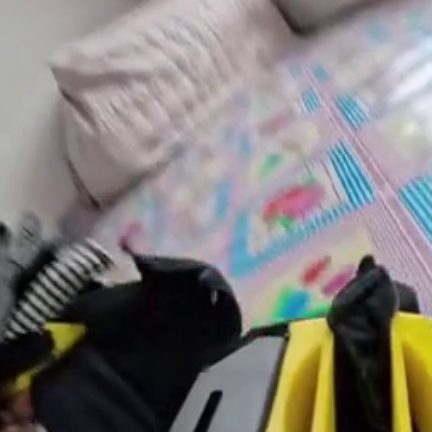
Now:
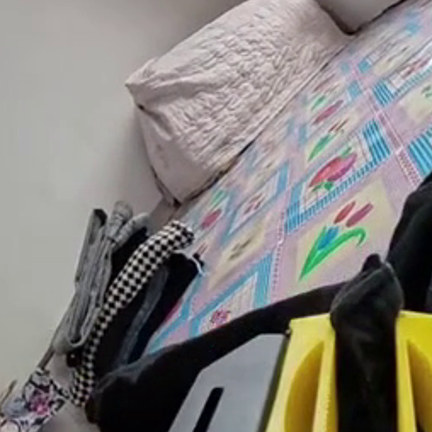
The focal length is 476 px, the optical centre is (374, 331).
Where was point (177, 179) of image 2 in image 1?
[96, 177]
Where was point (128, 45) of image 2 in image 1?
[56, 21]
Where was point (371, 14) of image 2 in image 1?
[326, 14]
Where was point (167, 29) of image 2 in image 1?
[99, 6]
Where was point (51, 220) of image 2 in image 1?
out of view
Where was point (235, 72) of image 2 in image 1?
[172, 63]
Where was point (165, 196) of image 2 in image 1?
[82, 194]
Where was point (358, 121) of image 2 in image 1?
[320, 142]
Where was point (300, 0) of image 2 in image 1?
out of view
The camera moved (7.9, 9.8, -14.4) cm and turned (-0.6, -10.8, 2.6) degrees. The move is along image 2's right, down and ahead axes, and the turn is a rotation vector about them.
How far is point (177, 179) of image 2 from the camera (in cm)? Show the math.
In image 1: (96, 177)
Lens distortion: too large to triangulate
Depth by eye ≈ 204.1 cm
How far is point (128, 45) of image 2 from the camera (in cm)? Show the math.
In image 1: (56, 21)
Lens distortion: too large to triangulate
Depth by eye ≈ 208.7 cm
